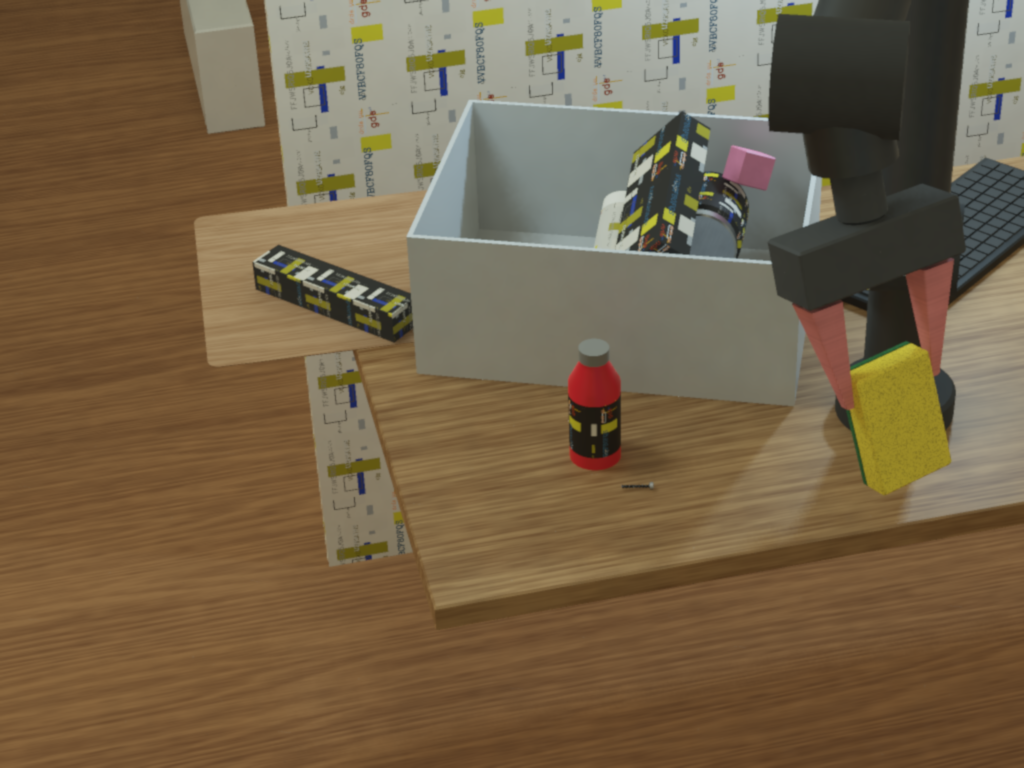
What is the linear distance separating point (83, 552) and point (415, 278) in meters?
1.23

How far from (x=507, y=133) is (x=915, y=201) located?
803 millimetres

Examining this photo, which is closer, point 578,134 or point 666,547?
point 666,547

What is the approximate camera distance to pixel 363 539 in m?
3.11

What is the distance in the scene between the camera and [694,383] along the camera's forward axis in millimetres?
2152

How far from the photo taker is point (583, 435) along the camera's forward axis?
2.05 meters

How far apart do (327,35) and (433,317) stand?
2.029 ft

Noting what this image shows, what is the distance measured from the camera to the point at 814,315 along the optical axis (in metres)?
1.63

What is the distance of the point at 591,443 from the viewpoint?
2.05 meters

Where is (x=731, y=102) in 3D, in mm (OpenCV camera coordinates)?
(298, -383, 2829)

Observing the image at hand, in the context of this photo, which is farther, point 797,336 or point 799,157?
point 799,157

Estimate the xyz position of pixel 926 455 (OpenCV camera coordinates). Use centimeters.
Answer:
(34.0, 5.9, 170.7)

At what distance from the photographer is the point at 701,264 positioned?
206.7 centimetres

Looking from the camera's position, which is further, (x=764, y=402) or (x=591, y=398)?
(x=764, y=402)

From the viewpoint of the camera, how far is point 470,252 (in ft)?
6.93

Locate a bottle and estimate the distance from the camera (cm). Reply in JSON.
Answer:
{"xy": [594, 408], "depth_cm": 202.6}

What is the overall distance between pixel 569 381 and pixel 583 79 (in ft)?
2.72

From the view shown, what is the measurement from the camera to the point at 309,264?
2330mm
